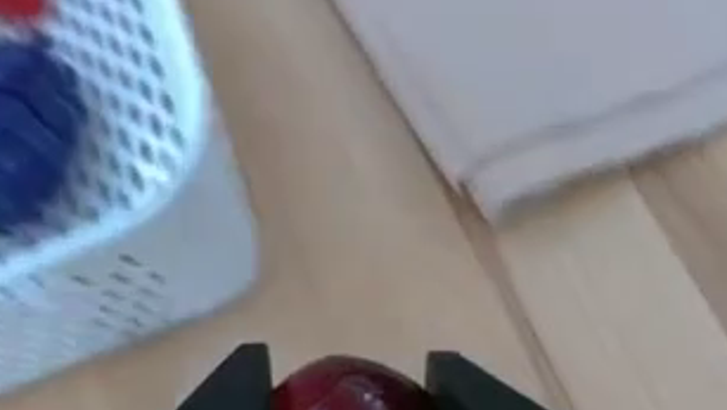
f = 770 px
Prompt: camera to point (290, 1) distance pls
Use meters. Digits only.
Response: 0.250

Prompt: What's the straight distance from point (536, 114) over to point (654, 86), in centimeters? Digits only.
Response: 3.3

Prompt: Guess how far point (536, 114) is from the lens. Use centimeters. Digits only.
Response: 21.4

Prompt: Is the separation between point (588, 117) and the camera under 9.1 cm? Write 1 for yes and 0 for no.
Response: 0

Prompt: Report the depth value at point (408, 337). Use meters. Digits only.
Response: 0.203

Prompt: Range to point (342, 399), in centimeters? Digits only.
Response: 8.7

